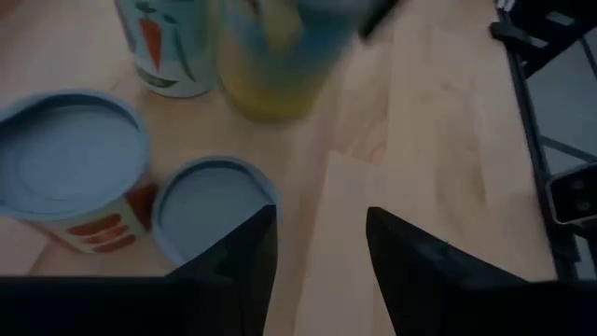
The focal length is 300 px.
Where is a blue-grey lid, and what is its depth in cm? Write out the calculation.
Location: (218, 190)
Endpoints: (154, 234), (255, 169)
Span in the image = sqrt((255 - 154)^2 + (234 - 169)^2) = 120 px
True span: about 6.2 cm
Distance from the camera = focal length * true span / span in the image = 300 * 6.2 / 120 = 15.5 cm
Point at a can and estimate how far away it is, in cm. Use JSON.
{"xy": [77, 187], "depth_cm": 12.8}
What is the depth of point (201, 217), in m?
0.161
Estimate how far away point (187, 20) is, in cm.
16.9
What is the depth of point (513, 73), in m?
0.353
